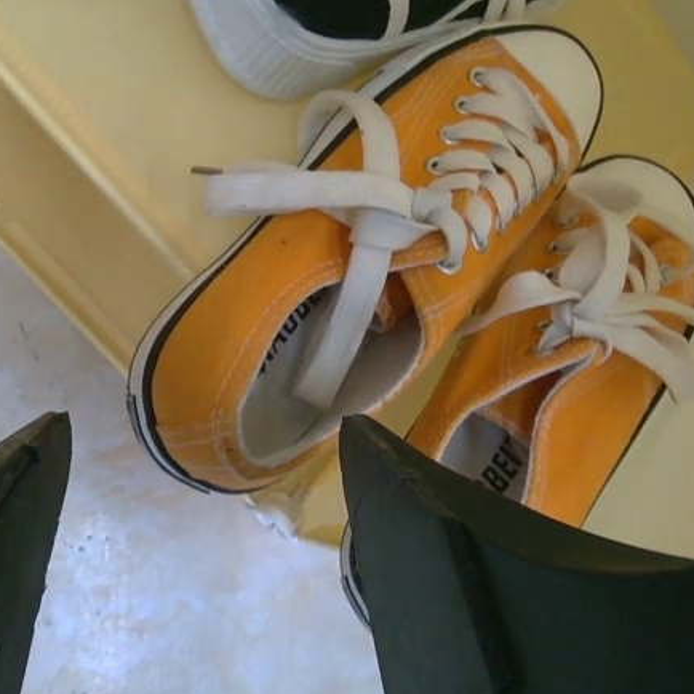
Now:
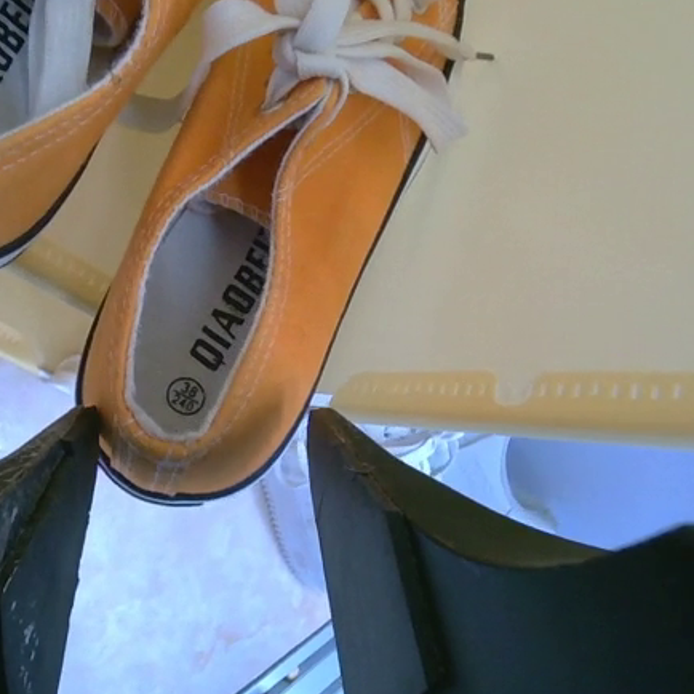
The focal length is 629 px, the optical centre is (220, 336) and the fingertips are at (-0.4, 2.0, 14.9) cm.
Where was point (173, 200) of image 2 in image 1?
[460, 410]
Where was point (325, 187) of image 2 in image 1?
[576, 421]
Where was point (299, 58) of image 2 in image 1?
[575, 322]
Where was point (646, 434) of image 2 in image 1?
out of view
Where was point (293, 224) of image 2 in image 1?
[549, 444]
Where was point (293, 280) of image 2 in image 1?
[546, 490]
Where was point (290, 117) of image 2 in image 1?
[561, 364]
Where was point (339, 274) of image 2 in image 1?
[583, 490]
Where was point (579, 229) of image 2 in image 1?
out of view
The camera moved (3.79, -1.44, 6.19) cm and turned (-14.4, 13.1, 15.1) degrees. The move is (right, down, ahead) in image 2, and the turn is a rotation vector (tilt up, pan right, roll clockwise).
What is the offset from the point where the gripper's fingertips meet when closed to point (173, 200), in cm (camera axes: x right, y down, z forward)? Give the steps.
In image 1: (460, 410)
Lens distortion: small
With the camera's turn undone = (460, 410) rotated by (14.4, -13.1, -15.1) degrees = (299, 209)
Disparity in x = 299 - 173 = 126 px
Pixels from centre = 299 - 220 = 79 px
Depth = (focal length * move right - pixels from centre * move ahead) / disparity = (629 * 3.79 - 79 * 6.19) / 126 = (2383.91 - 489.01) / 126 = 1894.9 / 126 = 15.0 cm
Right of the camera = (x - centre x) * depth / focal length = (173 - 220) * 15.0 / 629 = -1.1 cm
Down from the camera = (y - centre y) * depth / focal length = (200 - 336) * 15.0 / 629 = -3.2 cm
From the fingertips = (right, down, depth) - fingertips = (-1.1, -3.2, 15.0) - (-0.4, 2.0, 14.9) = (-0.7, -5.2, 0.1) cm
Between the fingers? no
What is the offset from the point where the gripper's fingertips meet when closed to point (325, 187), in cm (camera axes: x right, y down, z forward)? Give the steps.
In image 1: (576, 421)
Lens distortion: small
With the camera's turn undone = (576, 421) rotated by (14.4, -13.1, -15.1) degrees = (398, 192)
Disparity in x = 398 - 325 = 73 px
Pixels from centre = 398 - 220 = 178 px
Depth = (focal length * move right - pixels from centre * move ahead) / disparity = (629 * 3.79 - 178 * 6.19) / 73 = (2383.91 - 1101.82) / 73 = 1282.09 / 73 = 17.6 cm
Right of the camera = (x - centre x) * depth / focal length = (325 - 220) * 17.6 / 629 = 2.9 cm
Down from the camera = (y - centre y) * depth / focal length = (187 - 336) * 17.6 / 629 = -4.2 cm
From the fingertips = (right, down, depth) - fingertips = (2.9, -4.2, 17.6) - (-0.4, 2.0, 14.9) = (3.3, -6.2, 2.7) cm
Between the fingers? no
